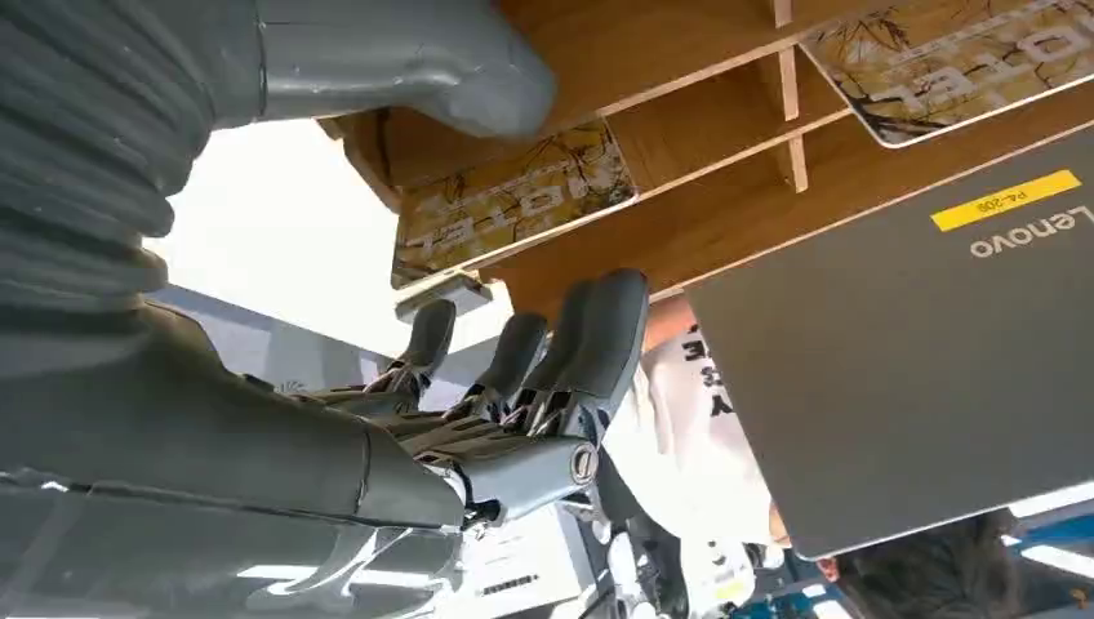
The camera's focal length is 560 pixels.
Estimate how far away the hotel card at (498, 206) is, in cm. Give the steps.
Physical size ≈ 5.4 cm
Endpoints: (396, 245), (622, 161)
Apparent size = √((622 - 396)² + (245 - 161)²) = 241 px
Distance from the camera = focal length × physical size / apparent size = 560 × 5.4 / 241 = 12.5 cm
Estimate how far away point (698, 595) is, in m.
1.954
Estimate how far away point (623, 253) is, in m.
0.185
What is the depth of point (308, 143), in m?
0.273
